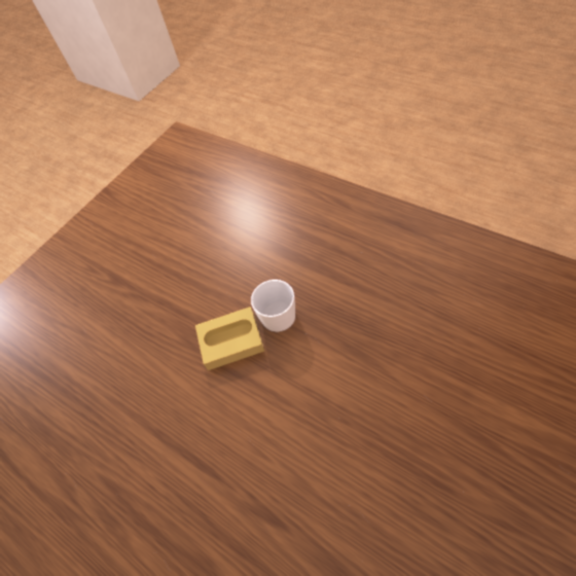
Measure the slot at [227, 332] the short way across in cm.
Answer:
2.7 cm
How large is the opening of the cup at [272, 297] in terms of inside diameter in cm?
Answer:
5.8 cm
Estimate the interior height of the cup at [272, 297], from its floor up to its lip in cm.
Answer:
5.1 cm
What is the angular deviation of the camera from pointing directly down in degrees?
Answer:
34 deg
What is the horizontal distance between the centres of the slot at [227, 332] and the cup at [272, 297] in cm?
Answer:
7.8 cm
